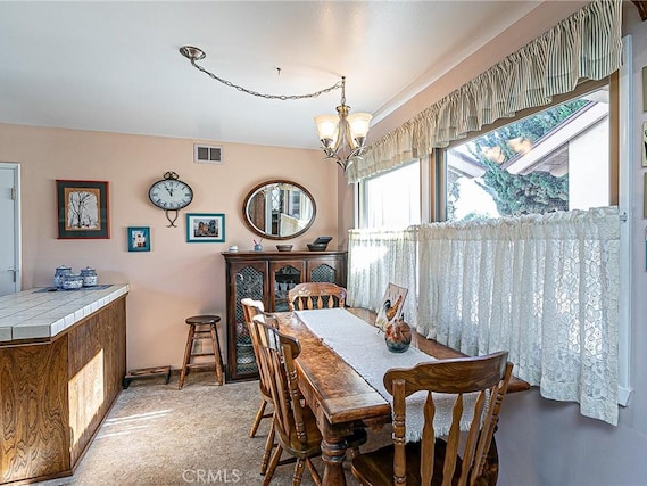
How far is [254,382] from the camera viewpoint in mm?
3540

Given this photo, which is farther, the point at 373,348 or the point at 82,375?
the point at 82,375

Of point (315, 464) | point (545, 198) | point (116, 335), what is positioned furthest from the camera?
point (116, 335)

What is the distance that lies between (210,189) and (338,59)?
230 cm

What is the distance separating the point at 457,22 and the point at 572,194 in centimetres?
102

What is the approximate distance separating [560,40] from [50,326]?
9.02 ft

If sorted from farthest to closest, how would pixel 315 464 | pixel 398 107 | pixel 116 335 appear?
1. pixel 116 335
2. pixel 398 107
3. pixel 315 464

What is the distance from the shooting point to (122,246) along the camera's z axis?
145 inches

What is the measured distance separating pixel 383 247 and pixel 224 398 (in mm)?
1954

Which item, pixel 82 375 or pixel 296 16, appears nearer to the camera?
pixel 296 16

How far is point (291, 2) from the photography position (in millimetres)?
1644

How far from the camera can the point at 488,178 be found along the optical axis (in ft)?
6.46

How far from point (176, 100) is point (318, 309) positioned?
2041 millimetres

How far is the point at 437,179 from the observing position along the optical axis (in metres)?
2.33

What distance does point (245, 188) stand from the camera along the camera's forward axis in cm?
404

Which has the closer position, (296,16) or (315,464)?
(296,16)

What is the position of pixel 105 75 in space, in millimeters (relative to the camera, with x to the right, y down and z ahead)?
(-1458, -1120, 2423)

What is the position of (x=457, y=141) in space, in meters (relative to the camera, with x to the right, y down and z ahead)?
(0.85, -0.64, 2.18)

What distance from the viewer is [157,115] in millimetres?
3185

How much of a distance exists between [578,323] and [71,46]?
2.88m

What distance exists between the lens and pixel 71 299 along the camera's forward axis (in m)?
2.71

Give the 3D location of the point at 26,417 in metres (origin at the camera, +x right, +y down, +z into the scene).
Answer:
(-1.66, 0.97, 2.04)

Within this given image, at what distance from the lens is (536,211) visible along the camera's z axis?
5.39 ft
